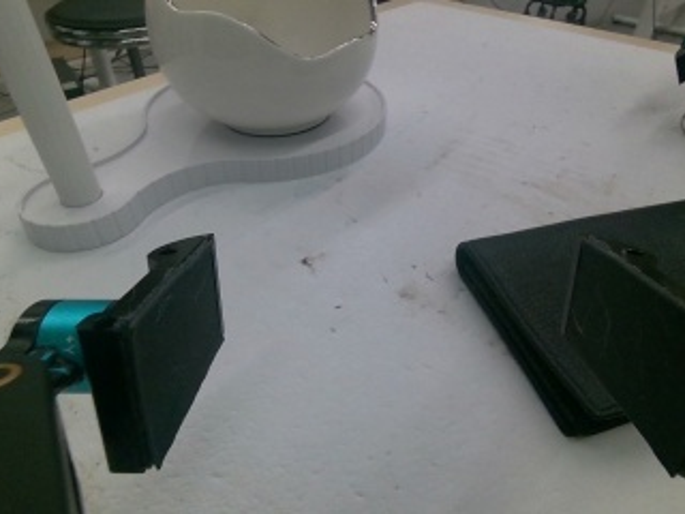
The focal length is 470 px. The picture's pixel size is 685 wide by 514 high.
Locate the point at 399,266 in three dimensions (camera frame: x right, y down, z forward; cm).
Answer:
(2.8, 0.5, 22.6)

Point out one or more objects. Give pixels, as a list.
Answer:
- wallet (647,247)

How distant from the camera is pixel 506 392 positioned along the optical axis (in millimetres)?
173

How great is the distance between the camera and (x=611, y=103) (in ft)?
1.247

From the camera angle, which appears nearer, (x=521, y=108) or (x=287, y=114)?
(x=287, y=114)

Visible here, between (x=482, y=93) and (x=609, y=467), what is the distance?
12.71 inches

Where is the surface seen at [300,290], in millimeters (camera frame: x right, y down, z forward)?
(-19, 15, 213)

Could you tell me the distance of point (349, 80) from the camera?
0.276 meters

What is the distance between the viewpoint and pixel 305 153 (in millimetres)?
281

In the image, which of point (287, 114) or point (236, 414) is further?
point (287, 114)

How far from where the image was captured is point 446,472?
0.150m

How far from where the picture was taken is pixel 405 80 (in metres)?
0.412

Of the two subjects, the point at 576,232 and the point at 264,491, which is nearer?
the point at 264,491

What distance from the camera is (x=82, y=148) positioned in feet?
0.751

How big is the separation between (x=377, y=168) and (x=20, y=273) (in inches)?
7.90

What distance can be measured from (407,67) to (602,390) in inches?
14.21

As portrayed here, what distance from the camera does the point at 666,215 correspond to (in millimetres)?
230

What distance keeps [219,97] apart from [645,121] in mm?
322
